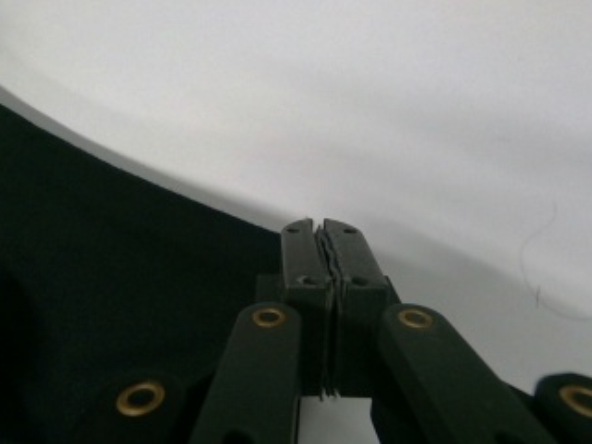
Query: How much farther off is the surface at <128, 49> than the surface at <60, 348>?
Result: ~5.5 cm.
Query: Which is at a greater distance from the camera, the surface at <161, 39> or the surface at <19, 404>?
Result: The surface at <161, 39>.
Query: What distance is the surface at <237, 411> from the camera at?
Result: ~5.1 cm.
